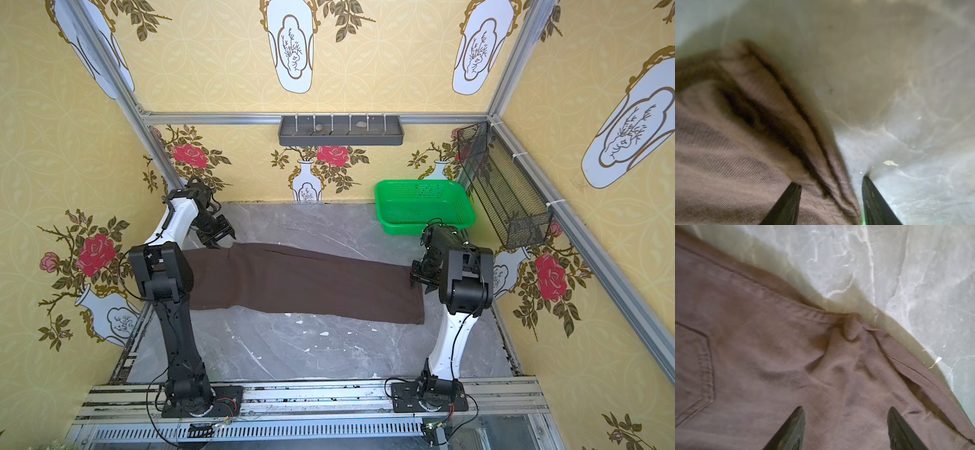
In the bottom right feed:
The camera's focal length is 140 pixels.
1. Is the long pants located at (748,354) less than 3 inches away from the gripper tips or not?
no
